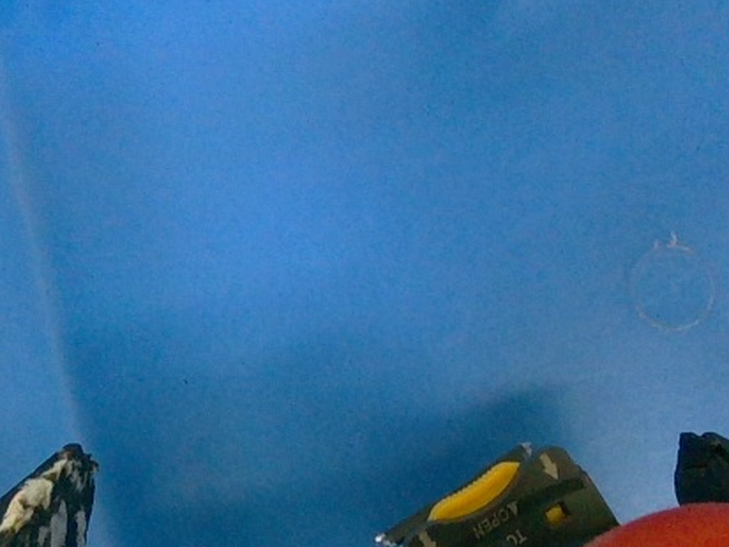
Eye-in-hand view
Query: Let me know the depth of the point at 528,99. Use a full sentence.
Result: The camera sees the point at 528,99 at a depth of 0.137 meters.
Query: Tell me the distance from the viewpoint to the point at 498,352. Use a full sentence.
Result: The point at 498,352 has a depth from the camera of 0.126 meters.
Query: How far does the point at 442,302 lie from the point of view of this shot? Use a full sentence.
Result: From where the picture was taken, the point at 442,302 is about 0.127 meters away.
